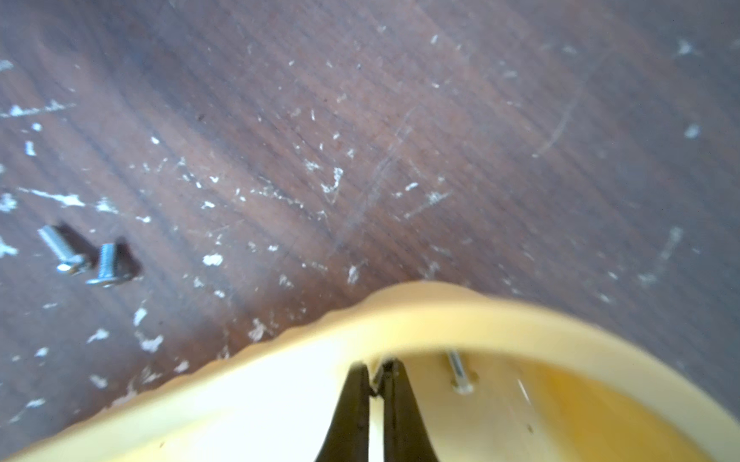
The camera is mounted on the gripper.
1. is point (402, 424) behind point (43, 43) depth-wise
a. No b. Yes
a
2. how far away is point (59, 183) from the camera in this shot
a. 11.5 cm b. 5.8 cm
a
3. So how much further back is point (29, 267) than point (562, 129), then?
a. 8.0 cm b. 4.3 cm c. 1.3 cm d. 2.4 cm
d
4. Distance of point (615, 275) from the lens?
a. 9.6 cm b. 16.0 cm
a
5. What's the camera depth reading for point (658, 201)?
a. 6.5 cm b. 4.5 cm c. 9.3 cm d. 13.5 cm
c
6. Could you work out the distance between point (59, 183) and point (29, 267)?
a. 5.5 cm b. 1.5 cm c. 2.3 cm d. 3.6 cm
d
